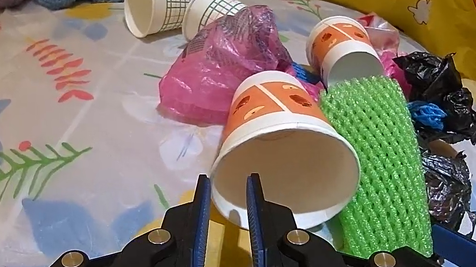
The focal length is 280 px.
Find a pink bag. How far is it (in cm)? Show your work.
Location: (238, 45)
Edges: (171, 112), (275, 23)
Size in pixels = √((275 − 171)² + (112 − 23)²) = 137 px
Actual size ≈ 9.9 cm
Distance from the camera = focal length × actual size ÷ size in pixels = 280 × 9.9 ÷ 137 = 20.2 cm
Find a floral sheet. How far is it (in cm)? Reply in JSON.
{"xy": [16, 140], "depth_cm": 15.2}
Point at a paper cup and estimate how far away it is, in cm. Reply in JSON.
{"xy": [156, 5], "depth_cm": 26.3}
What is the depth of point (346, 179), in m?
0.127
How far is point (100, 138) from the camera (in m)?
0.172
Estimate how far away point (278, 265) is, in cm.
6.8
